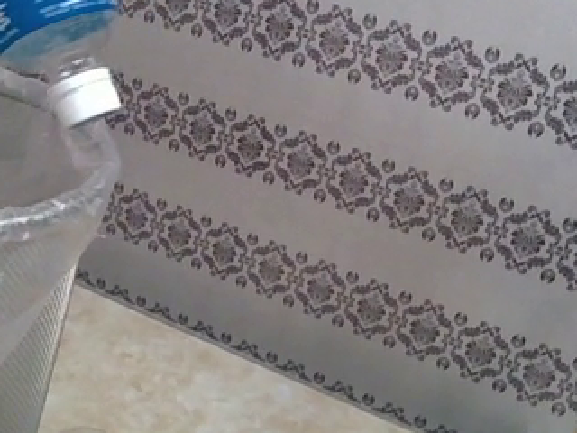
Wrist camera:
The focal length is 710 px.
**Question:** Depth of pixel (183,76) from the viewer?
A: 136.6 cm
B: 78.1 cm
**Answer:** B

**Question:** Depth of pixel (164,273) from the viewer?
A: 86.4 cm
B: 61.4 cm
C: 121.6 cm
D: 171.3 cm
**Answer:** A

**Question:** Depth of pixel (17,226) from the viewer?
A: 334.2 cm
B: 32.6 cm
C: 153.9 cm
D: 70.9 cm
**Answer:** B

